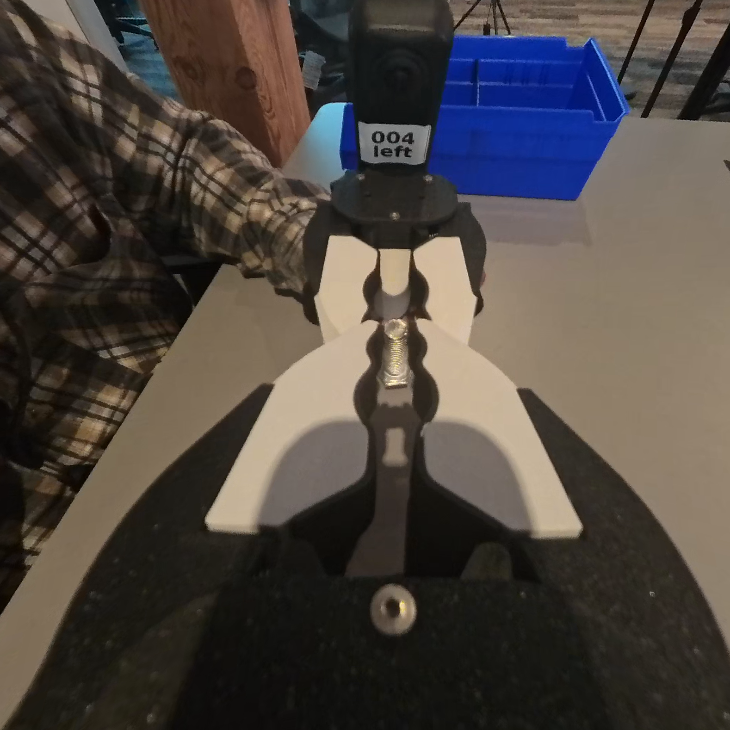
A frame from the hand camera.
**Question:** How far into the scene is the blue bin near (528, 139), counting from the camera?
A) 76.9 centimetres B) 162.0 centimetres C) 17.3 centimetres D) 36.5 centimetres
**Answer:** D) 36.5 centimetres

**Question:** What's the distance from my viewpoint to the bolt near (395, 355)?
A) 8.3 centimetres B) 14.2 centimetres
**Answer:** B) 14.2 centimetres

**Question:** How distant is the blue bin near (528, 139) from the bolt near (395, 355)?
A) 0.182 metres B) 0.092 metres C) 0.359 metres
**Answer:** C) 0.359 metres

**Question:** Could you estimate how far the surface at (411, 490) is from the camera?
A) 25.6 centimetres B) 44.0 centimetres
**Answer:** A) 25.6 centimetres

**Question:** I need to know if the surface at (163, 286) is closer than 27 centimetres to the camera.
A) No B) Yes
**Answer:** A) No

